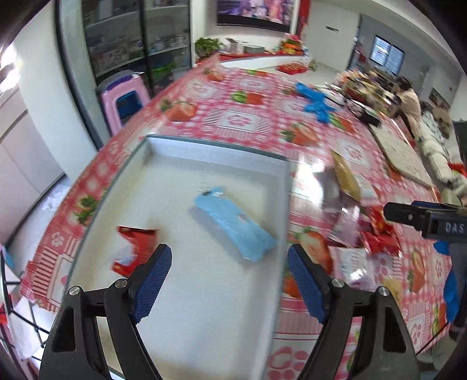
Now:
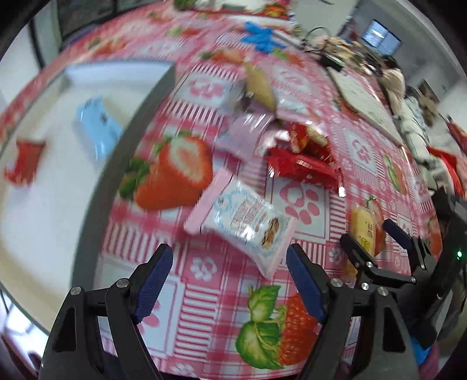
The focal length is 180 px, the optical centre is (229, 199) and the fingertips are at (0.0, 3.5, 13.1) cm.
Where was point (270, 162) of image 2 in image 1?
[364, 245]
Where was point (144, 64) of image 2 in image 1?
[257, 155]
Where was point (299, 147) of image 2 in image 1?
[378, 230]
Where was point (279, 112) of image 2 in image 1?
[362, 201]
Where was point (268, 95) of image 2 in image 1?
[355, 188]
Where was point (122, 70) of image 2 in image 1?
[230, 155]
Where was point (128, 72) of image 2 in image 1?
[237, 158]
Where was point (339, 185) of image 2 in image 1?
[398, 249]
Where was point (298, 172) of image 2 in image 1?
[378, 250]
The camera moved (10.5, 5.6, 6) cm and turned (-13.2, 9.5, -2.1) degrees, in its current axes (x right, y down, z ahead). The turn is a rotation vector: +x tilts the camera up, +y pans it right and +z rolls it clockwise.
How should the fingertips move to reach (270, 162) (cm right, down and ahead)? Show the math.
Match in image 1: (364, 245)
Lens distortion: too large to triangulate
Estimated depth ≈ 16.0 cm
Right of the camera ≈ 3.8 cm
Down from the camera ≈ -3.4 cm
From the fingertips = (right, down, depth) - fingertips = (3.8, -3.4, 16.0) - (0.0, 3.5, 13.1) = (3.8, -6.9, 2.9) cm
Between the fingers? no
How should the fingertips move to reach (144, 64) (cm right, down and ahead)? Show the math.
Match in image 1: (257, 155)
Lens distortion: too large to triangulate
Estimated depth ≈ 15.5 cm
Right of the camera ≈ -10.5 cm
Down from the camera ≈ -16.5 cm
From the fingertips = (right, down, depth) - fingertips = (-10.5, -16.5, 15.5) - (0.0, 3.5, 13.1) = (-10.5, -20.0, 2.4) cm
Between the fingers? no
